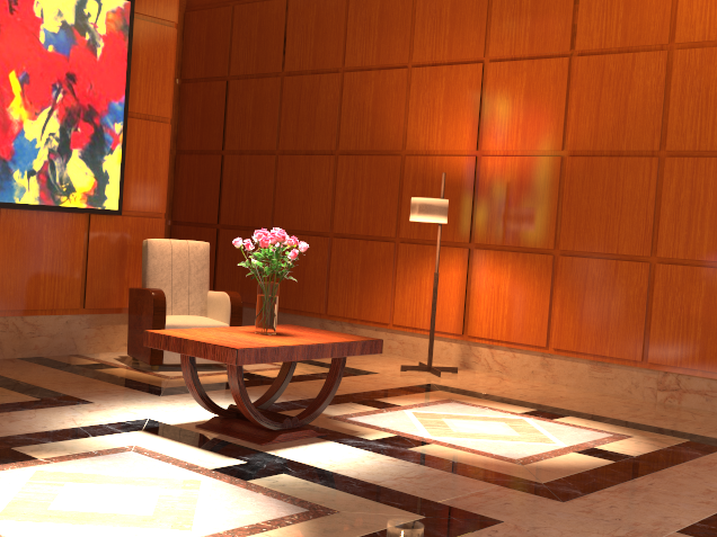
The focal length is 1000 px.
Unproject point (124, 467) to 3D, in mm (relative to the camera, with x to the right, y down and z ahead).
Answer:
(-1062, 907, 4475)

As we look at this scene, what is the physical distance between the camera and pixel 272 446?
16.9 ft

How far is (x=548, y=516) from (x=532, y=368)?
4.16 metres

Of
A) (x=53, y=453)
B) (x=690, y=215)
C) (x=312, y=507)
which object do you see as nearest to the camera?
(x=312, y=507)

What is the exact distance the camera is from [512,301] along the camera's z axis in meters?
8.48

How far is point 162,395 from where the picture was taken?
6326 mm

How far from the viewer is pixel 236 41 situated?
10.6 metres

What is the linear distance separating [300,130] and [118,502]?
6515 millimetres

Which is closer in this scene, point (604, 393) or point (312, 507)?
point (312, 507)

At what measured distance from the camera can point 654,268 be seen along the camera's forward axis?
775 cm

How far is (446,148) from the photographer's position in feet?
29.2

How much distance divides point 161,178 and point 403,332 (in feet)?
8.65

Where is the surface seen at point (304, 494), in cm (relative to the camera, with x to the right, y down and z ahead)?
(-23, 97, 429)

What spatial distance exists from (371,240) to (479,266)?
3.99ft

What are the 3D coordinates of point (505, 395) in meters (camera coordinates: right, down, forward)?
(1.08, 0.94, 7.46)

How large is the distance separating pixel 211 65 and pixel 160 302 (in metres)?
4.34

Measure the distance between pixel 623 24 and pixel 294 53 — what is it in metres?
3.46

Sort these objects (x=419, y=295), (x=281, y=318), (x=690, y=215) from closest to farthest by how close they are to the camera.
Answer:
(x=690, y=215) < (x=419, y=295) < (x=281, y=318)

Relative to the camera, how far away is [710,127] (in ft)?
24.5

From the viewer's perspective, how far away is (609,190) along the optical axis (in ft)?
26.1

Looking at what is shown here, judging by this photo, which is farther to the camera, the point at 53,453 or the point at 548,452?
the point at 548,452

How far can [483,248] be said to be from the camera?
28.5 feet

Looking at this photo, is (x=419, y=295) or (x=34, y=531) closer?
(x=34, y=531)
